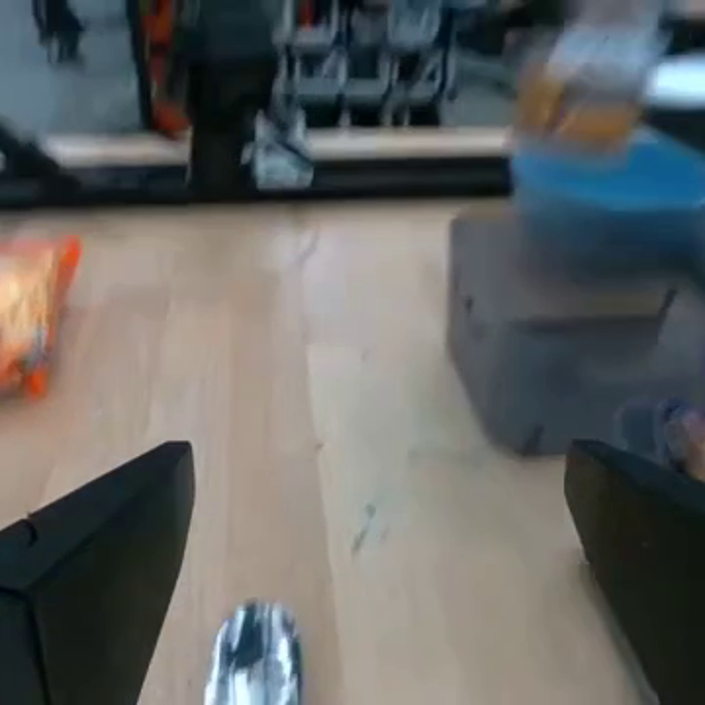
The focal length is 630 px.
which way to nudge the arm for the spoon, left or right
Left.

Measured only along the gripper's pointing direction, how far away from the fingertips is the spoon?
0.086 metres.

